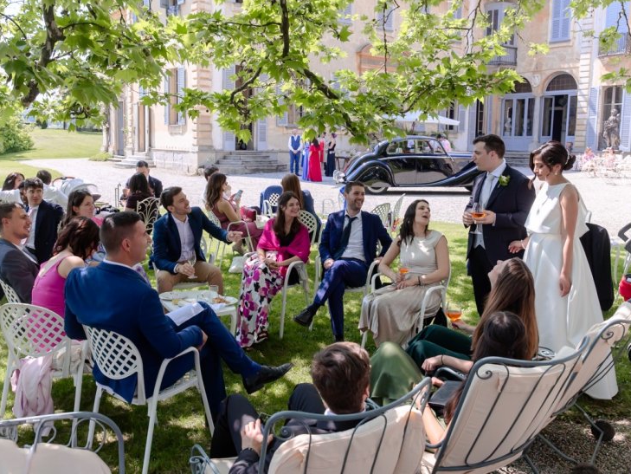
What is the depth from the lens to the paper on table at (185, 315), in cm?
329.9
